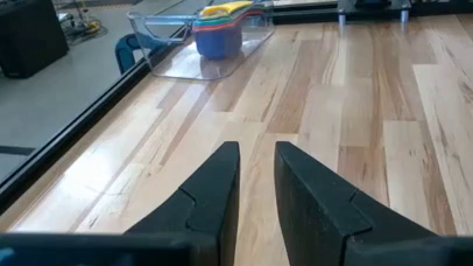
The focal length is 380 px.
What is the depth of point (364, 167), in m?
0.35
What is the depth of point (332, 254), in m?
0.06
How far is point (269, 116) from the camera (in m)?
0.46
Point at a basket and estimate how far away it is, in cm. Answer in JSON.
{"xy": [198, 44], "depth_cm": 57.1}
